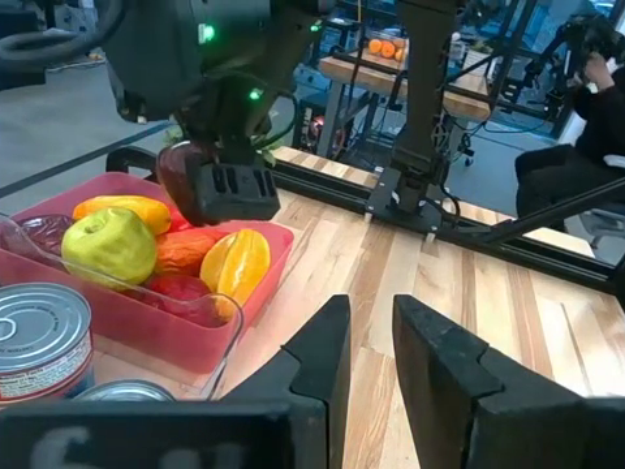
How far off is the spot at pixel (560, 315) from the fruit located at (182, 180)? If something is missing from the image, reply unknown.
20.9in.

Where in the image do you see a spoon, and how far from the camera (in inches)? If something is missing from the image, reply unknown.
unknown

